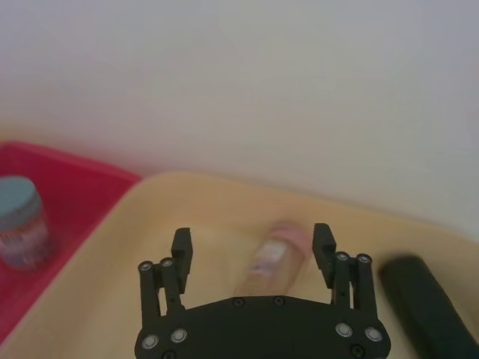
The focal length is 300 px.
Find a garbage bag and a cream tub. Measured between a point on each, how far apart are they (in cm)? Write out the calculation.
Garbage bag: at (429, 309), depth: about 24.5 cm
Cream tub: at (150, 224), depth: about 30.7 cm
Difference in the image plane: about 26.1 cm
Depth difference = 30.7 - 24.5 = 6.2 cm
Total distance = sqrt(difference in the image plane^2 + depth difference^2) = sqrt(26.1^2 + 6.2^2) = 26.8 cm
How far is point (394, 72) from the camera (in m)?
0.213
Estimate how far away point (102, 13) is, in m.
0.250
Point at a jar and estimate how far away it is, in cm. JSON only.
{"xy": [270, 259], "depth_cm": 27.2}
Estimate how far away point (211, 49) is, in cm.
24.3
